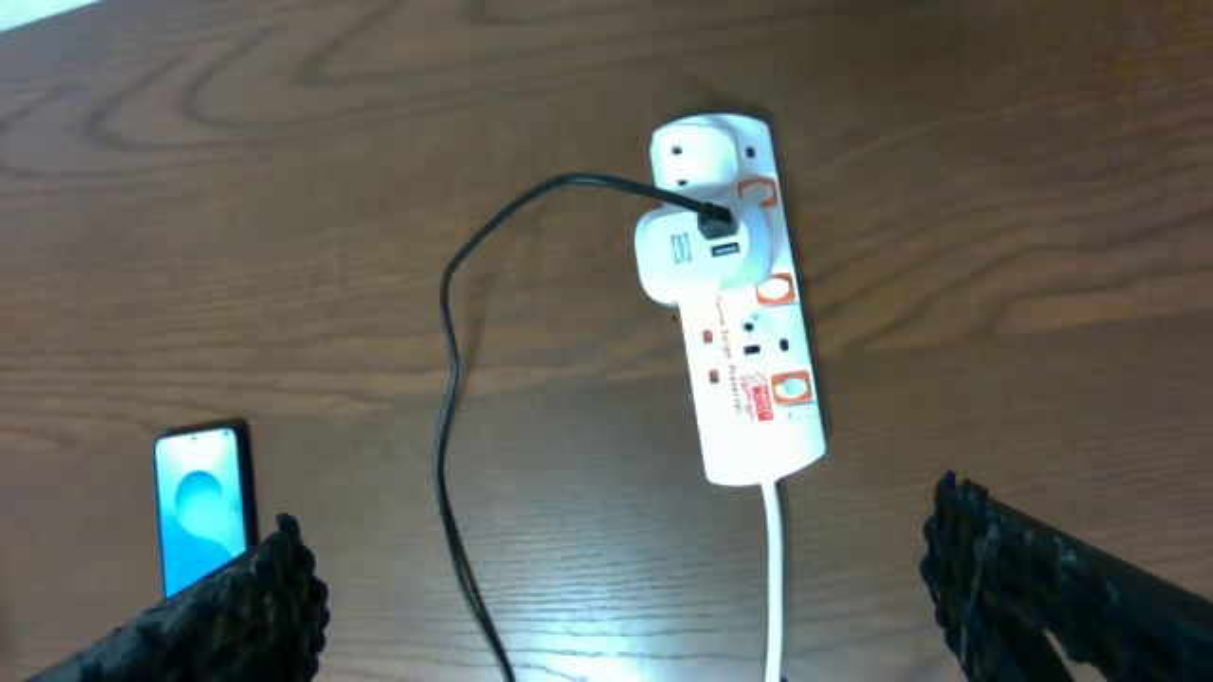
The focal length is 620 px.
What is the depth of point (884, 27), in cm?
35.2
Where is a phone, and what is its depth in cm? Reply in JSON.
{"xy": [203, 457], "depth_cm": 42.6}
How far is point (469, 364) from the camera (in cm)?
39.5
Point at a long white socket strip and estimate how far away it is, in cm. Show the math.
Position in the image: (713, 150)
Opposite edges: (679, 308), (799, 287)
Apparent size = √((799 - 679)² + (308 - 287)²) = 122 px
True size ≈ 6.5 cm
Distance from the camera = focal length × true size / apparent size = 620 × 6.5 / 122 = 33.0 cm
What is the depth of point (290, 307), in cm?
42.8
